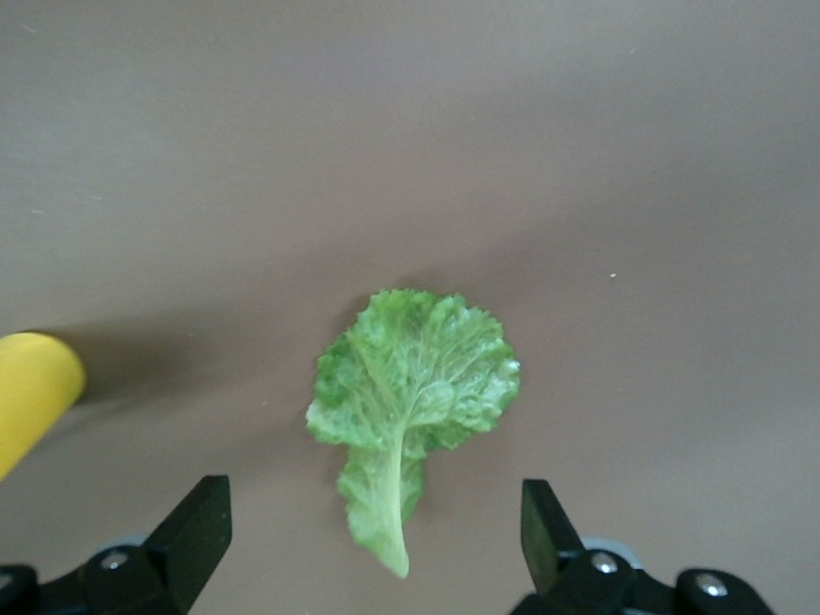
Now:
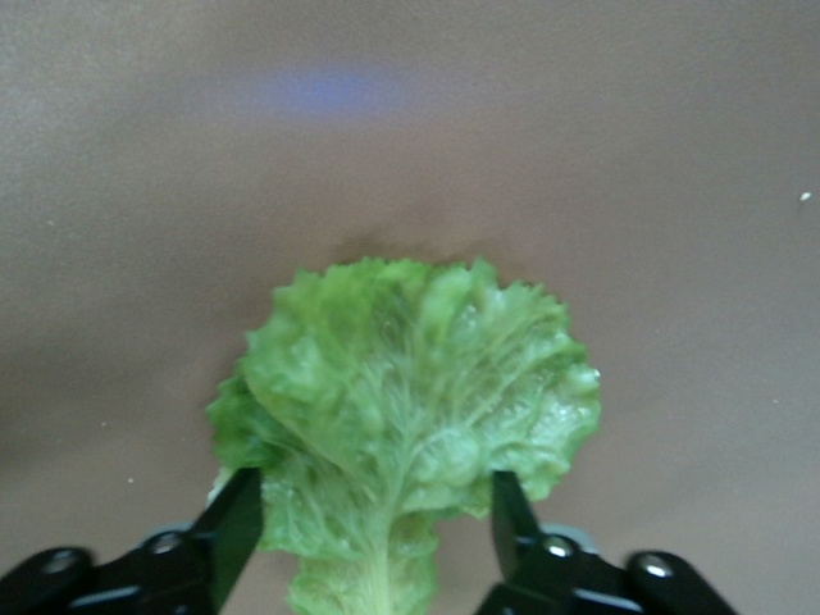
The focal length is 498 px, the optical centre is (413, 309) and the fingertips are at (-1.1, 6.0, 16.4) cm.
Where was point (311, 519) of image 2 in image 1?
[363, 426]
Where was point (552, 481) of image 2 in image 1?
[492, 421]
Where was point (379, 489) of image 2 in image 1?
[401, 408]
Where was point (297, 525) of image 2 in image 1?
[355, 429]
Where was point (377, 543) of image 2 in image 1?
[396, 441]
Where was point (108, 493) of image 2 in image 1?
[248, 411]
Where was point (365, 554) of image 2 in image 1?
[389, 448]
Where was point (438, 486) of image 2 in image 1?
[431, 410]
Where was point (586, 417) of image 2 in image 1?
[511, 386]
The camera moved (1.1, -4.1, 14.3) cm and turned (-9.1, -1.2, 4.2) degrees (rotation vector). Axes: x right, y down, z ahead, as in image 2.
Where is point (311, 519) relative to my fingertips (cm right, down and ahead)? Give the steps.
In image 1: (363, 426)
Lens distortion: small
With the camera's turn undone = (363, 426) rotated by (9.1, 1.2, -4.2) degrees = (380, 348)
Disparity in y = 348 - 519 = -171 px
Pixels from centre = 348 - 309 = 39 px
Depth = (focal length * move down - pixels from centre * move ahead) / disparity = (498 * (-4.1) - 39 * 14.3) / (-171) = (-2041.8 - 557.7) / (-171) = -2599.5 / (-171) = 15.2 cm
Right of the camera = (x - centre x) * depth / focal length = (311 - 413) * 15.2 / 498 = -3.1 cm
Down from the camera = (y - centre y) * depth / focal length = (519 - 309) * 15.2 / 498 = 6.4 cm
From the fingertips = (right, down, depth) - fingertips = (-3.1, 6.4, 15.2) - (-1.1, 6.0, 16.4) = (-2.0, 0.4, -1.2) cm
If I closed now, would that point be between the fingertips? maybe
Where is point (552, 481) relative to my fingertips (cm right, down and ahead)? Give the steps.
In image 1: (492, 421)
Lens distortion: small
With the camera's turn undone = (492, 421) rotated by (9.1, 1.2, -4.2) degrees = (506, 334)
Disparity in y = 334 - 481 = -147 px
Pixels from centre = 334 - 309 = 25 px
Depth = (focal length * move down - pixels from centre * move ahead) / disparity = (498 * (-4.1) - 25 * 14.3) / (-147) = (-2041.8 - 357.5) / (-147) = -2399.3 / (-147) = 16.3 cm
Right of the camera = (x - centre x) * depth / focal length = (552 - 413) * 16.3 / 498 = 4.5 cm
Down from the camera = (y - centre y) * depth / focal length = (481 - 309) * 16.3 / 498 = 5.6 cm
From the fingertips = (right, down, depth) - fingertips = (4.5, 5.6, 16.3) - (-1.1, 6.0, 16.4) = (5.6, -0.4, -0.1) cm
If I closed now, would that point be between the fingertips? no
